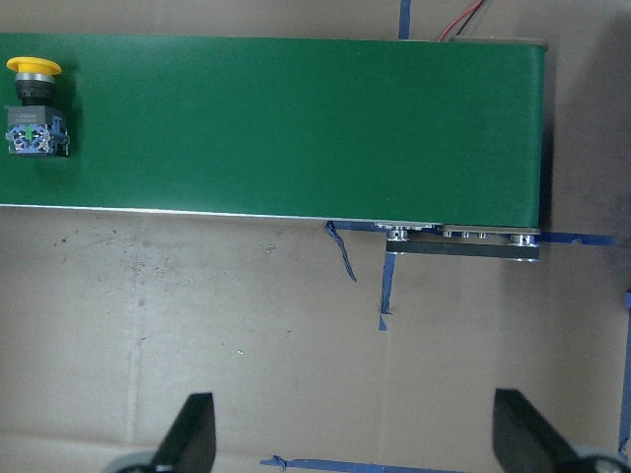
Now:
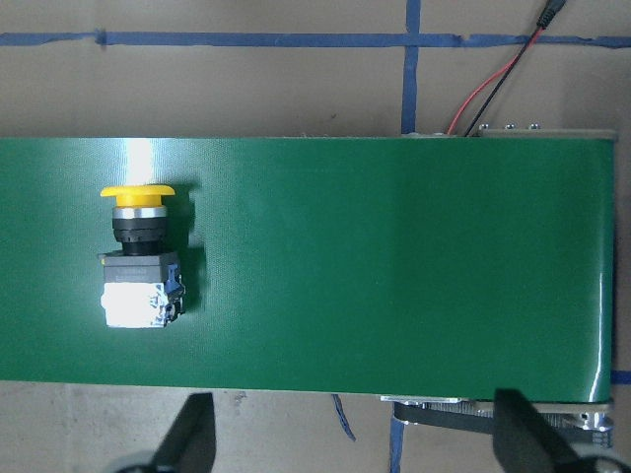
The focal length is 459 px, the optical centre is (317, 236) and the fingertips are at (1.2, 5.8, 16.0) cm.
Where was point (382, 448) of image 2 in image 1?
[376, 289]
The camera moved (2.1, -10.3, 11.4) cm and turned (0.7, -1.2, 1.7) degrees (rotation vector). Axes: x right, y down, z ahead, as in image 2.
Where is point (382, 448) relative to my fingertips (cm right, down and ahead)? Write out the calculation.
Same point in image 1: (376, 289)
Lens distortion: small
Corrected for the turn = (376, 289) rotated by (-0.7, 1.2, -1.7) degrees = (388, 293)
Disparity in y = 293 - 448 = -155 px
Pixels from centre = 293 - 236 = 57 px
Depth = (focal length * move down - pixels from centre * move ahead) / disparity = (459 * (-10.3) - 57 * 11.4) / (-155) = (-4727.7 - 649.8) / (-155) = -5377.5 / (-155) = 34.7 cm
Right of the camera = (x - centre x) * depth / focal length = (382 - 317) * 34.7 / 459 = 4.9 cm
Down from the camera = (y - centre y) * depth / focal length = (448 - 236) * 34.7 / 459 = 16.0 cm
Offset = (right, down, depth) - fingertips = (4.9, 16.0, 34.7) - (1.2, 5.8, 16.0) = (3.7, 10.2, 18.7) cm
Between the fingers? no
